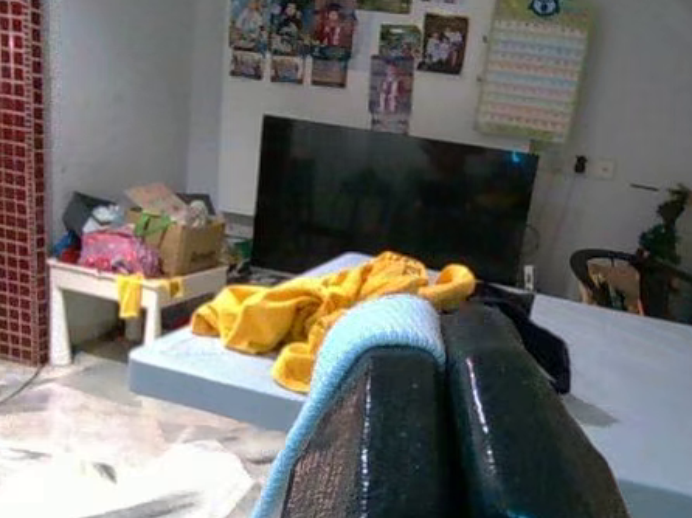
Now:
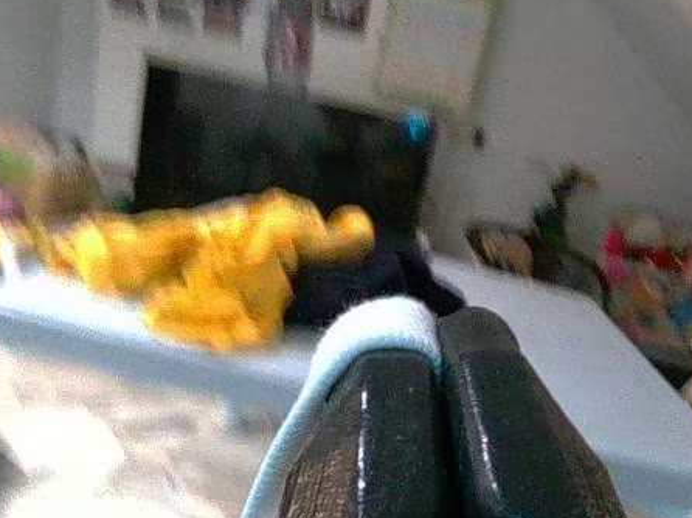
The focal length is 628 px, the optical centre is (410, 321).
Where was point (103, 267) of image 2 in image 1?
[237, 326]
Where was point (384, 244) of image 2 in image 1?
[485, 293]
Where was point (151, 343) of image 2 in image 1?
[279, 396]
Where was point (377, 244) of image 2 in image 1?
[479, 293]
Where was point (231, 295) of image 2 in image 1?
hidden
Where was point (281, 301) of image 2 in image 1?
hidden
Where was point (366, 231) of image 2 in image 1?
[468, 282]
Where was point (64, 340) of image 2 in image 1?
[207, 393]
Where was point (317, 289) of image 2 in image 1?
hidden
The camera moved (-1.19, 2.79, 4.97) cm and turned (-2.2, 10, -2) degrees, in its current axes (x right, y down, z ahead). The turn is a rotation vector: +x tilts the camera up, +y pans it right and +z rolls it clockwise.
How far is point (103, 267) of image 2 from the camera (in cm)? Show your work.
In image 1: (237, 326)
Lens distortion: small
Without the rotation = (237, 326) rotated by (2.2, -10, 2) degrees = (112, 293)
Disparity in y = 293 − 267 = 26 px
Pixels from centre = 293 − 321 = -28 px
Depth = (focal length × move down − pixels from centre × move ahead) ÷ disparity = (628 × 2.79 − (-28) × 4.97) ÷ 26 = (1752.12 − (-139.16)) ÷ 26 = 1891.28 ÷ 26 = 72.7 cm
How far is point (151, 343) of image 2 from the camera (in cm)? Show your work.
In image 1: (279, 396)
Lens distortion: small
Without the rotation = (279, 396) rotated by (2.2, -10, 2) degrees = (157, 368)
Disparity in y = 368 − 343 = 25 px
Pixels from centre = 368 − 321 = 47 px
Depth = (focal length × move down − pixels from centre × move ahead) ÷ disparity = (628 × 2.79 − 47 × 4.97) ÷ 25 = (1752.12 − 233.59) ÷ 25 = 1518.53 ÷ 25 = 60.7 cm
